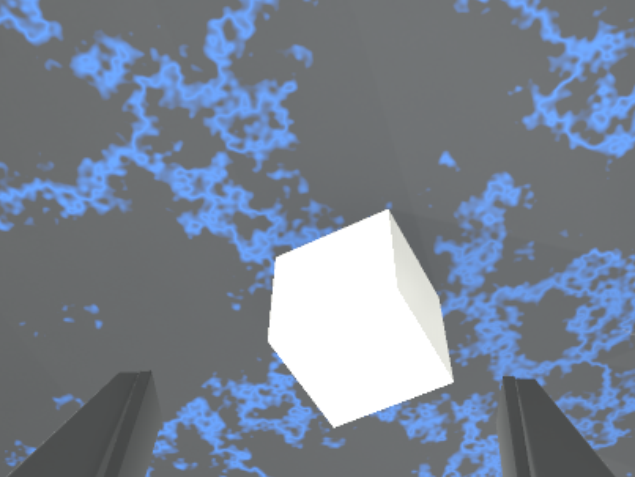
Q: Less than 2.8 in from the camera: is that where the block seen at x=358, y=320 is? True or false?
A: false
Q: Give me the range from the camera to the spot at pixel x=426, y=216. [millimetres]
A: 166 mm
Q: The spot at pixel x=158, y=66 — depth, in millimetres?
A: 149 mm
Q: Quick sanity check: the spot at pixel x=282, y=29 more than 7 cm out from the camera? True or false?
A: true
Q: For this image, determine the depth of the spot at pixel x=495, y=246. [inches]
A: 6.7 in
